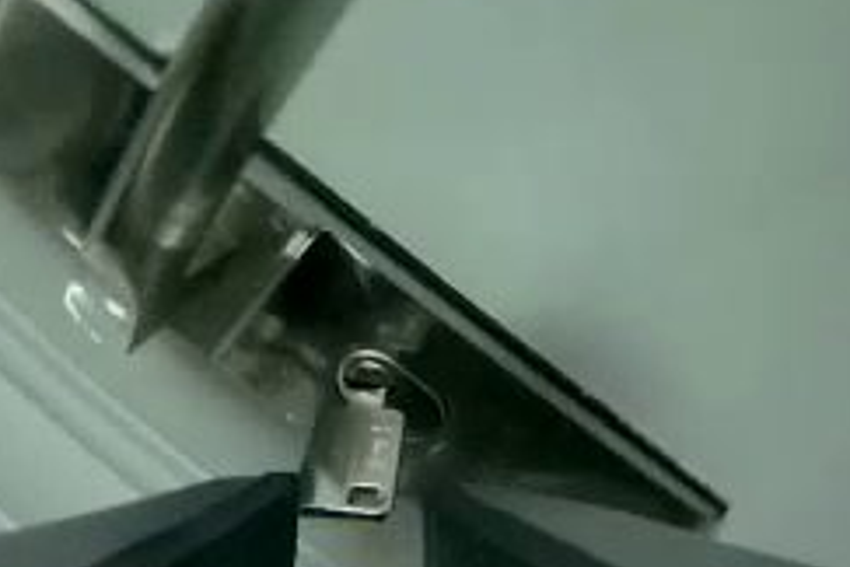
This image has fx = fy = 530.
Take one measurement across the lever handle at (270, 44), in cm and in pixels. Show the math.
True span ≈ 2.0 cm
Opposite edges: (203, 4), (308, 67)
Span in pixels = √((308 - 203)² + (67 - 4)²) = 122 px
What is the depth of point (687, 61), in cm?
12.4
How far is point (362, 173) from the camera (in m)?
0.151
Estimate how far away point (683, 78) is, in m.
0.125
